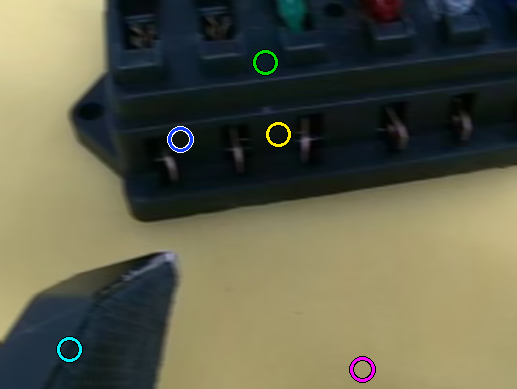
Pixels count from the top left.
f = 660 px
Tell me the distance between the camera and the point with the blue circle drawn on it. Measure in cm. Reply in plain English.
Maybe 13 centimetres.

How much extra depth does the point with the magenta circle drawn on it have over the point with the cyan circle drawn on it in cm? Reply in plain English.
Estimated 5 centimetres.

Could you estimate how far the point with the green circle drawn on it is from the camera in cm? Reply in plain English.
Approximately 13 centimetres.

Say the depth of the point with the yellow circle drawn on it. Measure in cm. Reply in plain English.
Looks like 13 centimetres.

